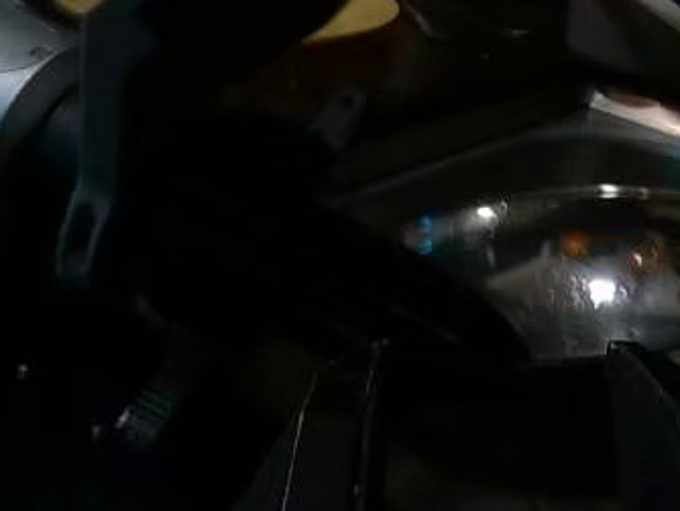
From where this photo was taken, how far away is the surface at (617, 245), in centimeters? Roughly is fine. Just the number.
28
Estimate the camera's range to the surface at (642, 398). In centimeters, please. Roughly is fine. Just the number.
10
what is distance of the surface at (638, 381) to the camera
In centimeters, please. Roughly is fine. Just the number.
10
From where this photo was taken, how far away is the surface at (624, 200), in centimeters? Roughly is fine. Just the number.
29
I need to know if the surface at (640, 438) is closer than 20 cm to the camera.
Yes
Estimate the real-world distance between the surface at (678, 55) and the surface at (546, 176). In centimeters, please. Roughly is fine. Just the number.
11
